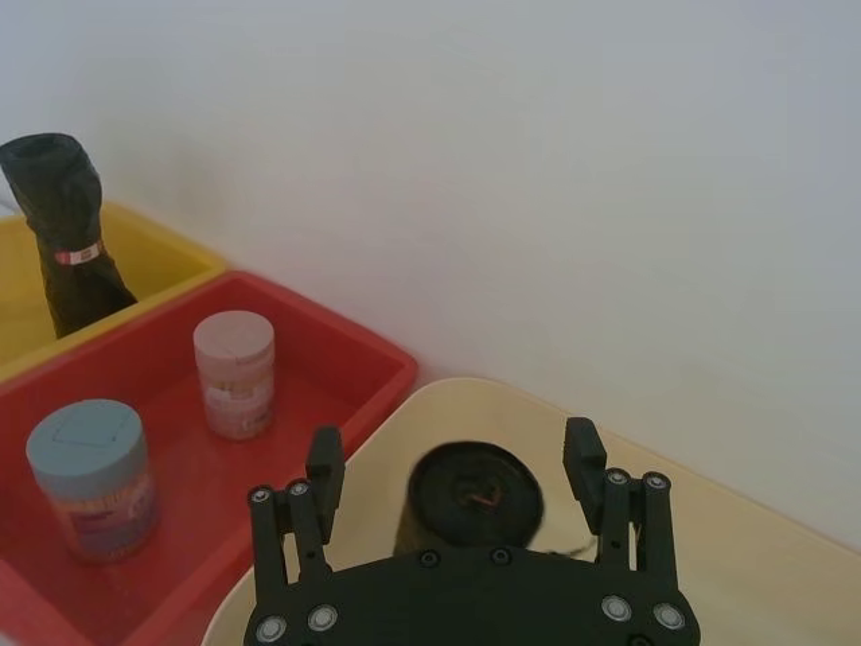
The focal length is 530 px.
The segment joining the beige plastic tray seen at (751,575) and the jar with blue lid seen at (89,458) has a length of 364 mm.
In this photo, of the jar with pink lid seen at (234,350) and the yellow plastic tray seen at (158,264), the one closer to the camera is the jar with pink lid.
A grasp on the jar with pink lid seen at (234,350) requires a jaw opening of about 44 mm.
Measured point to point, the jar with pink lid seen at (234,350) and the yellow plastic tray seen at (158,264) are 174 mm apart.
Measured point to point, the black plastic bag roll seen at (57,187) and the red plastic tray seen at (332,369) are 210 mm apart.
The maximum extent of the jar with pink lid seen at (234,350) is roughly 88 mm.
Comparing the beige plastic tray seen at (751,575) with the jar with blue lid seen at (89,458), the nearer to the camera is the jar with blue lid.
